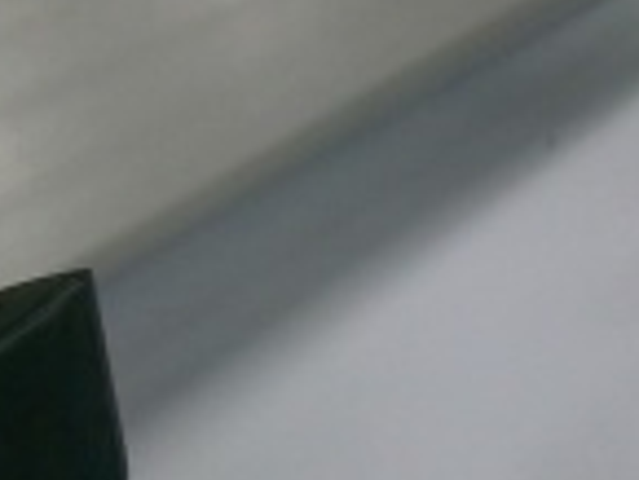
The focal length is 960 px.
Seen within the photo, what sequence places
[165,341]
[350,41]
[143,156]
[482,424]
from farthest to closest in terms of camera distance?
[350,41] → [143,156] → [165,341] → [482,424]

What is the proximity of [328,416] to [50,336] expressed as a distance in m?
0.140

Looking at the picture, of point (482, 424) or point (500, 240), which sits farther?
point (500, 240)

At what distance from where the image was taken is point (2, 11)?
32.9 cm

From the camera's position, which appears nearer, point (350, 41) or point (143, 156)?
point (143, 156)

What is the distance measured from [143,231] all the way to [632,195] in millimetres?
134

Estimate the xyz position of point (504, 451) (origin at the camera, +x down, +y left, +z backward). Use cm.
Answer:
(4.7, -4.1, -20.8)

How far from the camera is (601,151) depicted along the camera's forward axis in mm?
283

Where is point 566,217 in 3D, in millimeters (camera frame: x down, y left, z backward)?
(-6, -69, -263)

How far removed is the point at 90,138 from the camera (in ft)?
0.912

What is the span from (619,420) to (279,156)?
0.386ft

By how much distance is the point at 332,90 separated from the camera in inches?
11.27

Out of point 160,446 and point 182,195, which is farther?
point 182,195

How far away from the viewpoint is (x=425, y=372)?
0.227 metres

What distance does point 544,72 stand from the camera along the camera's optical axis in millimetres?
313

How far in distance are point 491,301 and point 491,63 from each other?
0.351ft

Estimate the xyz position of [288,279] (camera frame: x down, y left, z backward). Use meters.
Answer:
(0.011, 0.007, -0.254)

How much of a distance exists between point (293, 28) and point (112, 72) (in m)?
0.056

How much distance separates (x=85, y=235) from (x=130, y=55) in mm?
79

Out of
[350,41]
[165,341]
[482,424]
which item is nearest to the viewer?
[482,424]

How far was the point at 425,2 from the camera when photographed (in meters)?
0.318

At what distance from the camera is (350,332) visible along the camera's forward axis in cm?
23.9

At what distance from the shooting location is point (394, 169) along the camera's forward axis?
11.14 inches
